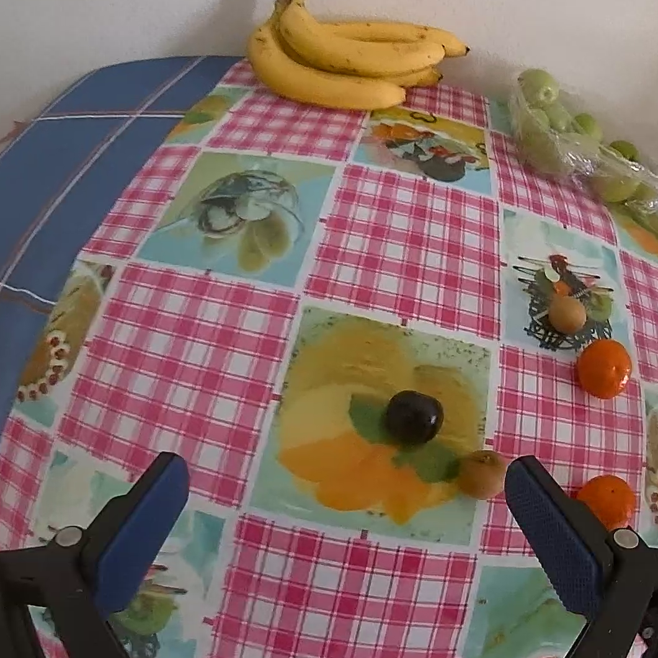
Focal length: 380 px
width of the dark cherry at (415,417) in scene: 1.1 inches
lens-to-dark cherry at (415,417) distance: 6.9 inches
